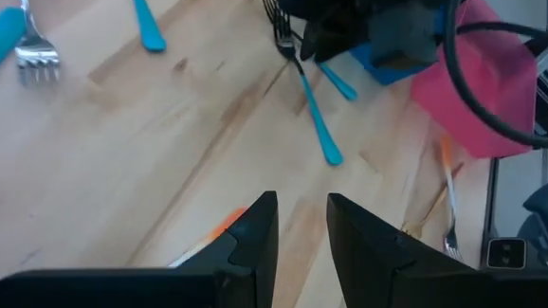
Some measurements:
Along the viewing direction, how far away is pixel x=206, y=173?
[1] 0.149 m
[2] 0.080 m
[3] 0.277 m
3
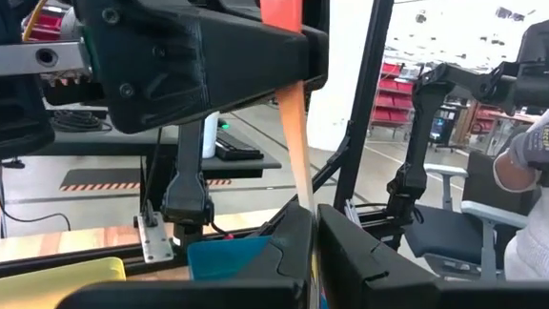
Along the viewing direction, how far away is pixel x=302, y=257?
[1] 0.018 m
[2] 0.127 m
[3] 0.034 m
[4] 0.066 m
4
